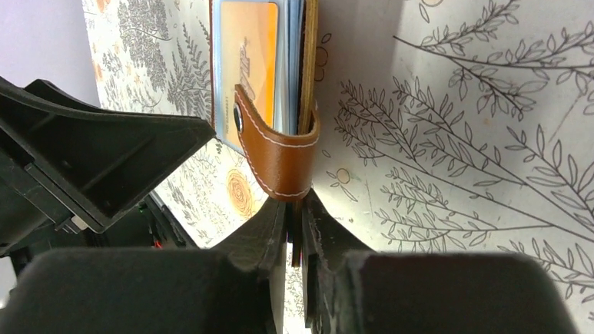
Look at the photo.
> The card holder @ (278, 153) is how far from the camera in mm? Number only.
107
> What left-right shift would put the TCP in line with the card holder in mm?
left: 5
